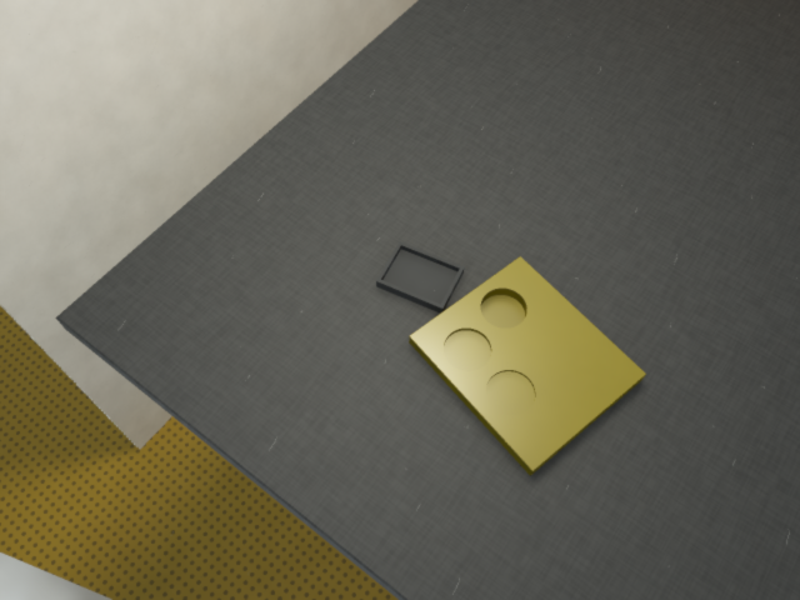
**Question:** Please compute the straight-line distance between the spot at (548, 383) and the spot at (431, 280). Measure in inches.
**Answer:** 7

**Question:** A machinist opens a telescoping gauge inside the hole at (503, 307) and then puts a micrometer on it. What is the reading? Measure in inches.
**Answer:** 2

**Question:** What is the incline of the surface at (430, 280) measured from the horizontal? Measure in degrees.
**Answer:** 0

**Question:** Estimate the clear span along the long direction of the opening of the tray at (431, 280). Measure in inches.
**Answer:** 3

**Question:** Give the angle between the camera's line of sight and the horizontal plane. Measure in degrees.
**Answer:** 60

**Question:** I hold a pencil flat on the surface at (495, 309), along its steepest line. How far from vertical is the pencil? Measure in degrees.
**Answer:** 90

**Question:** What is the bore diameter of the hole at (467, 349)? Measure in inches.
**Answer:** 2

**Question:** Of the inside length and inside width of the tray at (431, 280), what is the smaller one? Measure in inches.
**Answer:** 2

